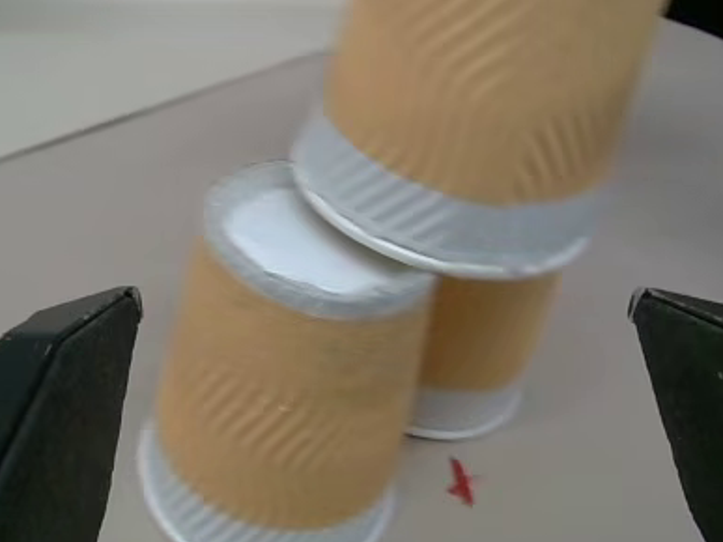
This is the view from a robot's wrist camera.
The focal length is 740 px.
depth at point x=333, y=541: 8 in
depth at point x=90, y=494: 3 in
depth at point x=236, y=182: 7 in
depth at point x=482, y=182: 6 in
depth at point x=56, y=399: 3 in
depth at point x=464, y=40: 6 in
